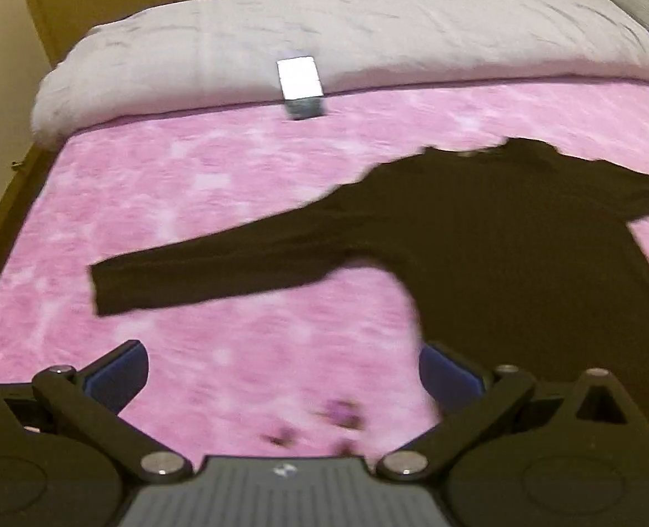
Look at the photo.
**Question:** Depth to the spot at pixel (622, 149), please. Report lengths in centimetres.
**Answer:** The spot at pixel (622, 149) sits 75.7 centimetres from the camera.

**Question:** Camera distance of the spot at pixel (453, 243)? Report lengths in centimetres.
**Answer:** The depth of the spot at pixel (453, 243) is 61.3 centimetres.

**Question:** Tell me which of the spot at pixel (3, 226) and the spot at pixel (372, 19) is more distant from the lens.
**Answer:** Comparing the spot at pixel (3, 226) with the spot at pixel (372, 19), the object at greater depth is the spot at pixel (3, 226).

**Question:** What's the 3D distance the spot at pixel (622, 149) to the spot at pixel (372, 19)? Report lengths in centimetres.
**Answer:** The distance of the spot at pixel (622, 149) from the spot at pixel (372, 19) is about 68.3 centimetres.

